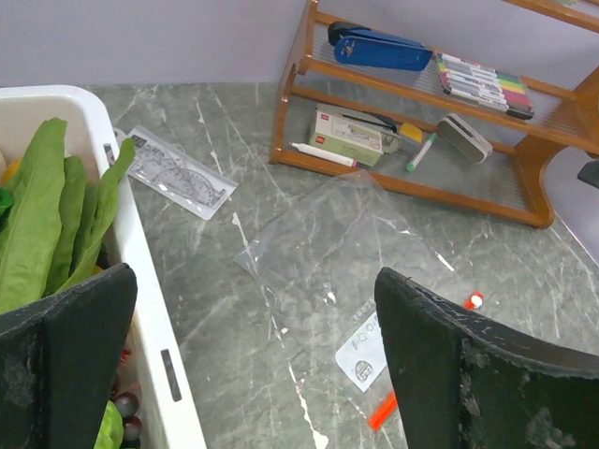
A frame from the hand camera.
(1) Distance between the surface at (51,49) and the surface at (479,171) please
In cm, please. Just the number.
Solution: 73.8
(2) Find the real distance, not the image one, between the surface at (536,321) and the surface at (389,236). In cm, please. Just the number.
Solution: 24.7
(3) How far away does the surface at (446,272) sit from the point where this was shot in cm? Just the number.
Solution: 61.5
